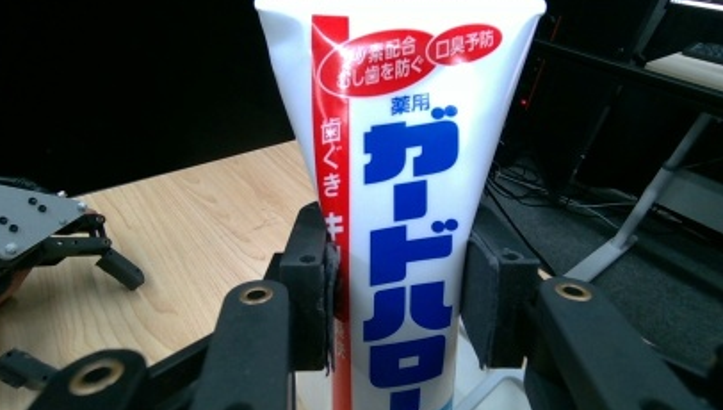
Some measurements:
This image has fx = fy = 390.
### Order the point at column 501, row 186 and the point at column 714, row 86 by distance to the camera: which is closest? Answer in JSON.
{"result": "point at column 714, row 86"}

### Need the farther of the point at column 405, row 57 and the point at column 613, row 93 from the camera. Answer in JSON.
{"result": "point at column 613, row 93"}

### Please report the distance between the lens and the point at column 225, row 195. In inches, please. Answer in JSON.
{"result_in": 19.0}

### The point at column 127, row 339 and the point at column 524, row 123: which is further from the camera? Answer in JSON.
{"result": "point at column 524, row 123"}

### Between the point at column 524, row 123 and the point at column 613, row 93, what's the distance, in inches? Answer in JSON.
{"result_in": 20.5}

